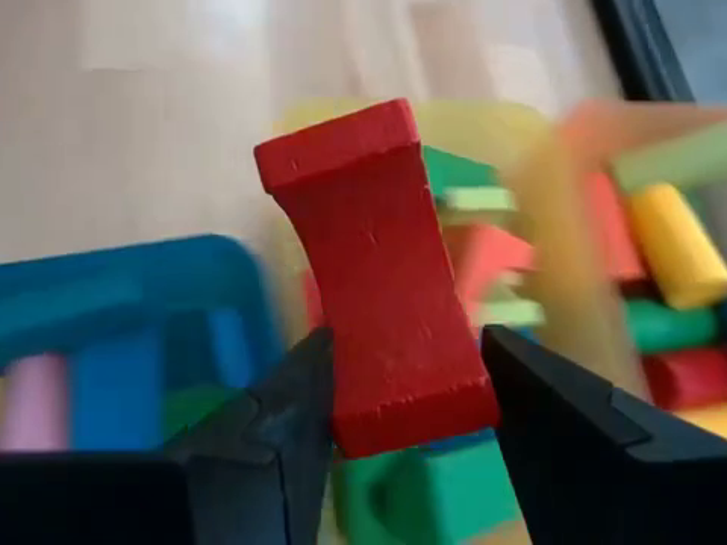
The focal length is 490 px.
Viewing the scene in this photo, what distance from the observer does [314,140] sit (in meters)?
0.090

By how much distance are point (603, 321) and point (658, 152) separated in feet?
0.405

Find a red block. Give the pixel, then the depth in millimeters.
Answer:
(380, 273), 94 millimeters

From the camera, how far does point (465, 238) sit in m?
0.198

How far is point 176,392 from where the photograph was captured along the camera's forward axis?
0.604 ft

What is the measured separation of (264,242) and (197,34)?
12.8 cm

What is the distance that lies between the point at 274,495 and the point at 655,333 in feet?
0.809

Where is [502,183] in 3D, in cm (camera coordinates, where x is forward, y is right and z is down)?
(25.8, 7.2, -4.6)

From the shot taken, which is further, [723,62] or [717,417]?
[723,62]

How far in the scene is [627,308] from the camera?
25.4 centimetres

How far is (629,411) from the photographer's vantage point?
0.068 m

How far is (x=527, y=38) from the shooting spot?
0.332 metres

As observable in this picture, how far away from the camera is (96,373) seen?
0.582ft

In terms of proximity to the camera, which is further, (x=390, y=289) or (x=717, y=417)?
(x=717, y=417)

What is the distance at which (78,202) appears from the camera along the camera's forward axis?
227 millimetres

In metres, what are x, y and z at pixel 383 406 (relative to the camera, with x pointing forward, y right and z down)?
(0.088, 0.004, 0.024)

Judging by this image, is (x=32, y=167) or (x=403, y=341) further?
(x=32, y=167)

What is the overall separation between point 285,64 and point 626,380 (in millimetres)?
235
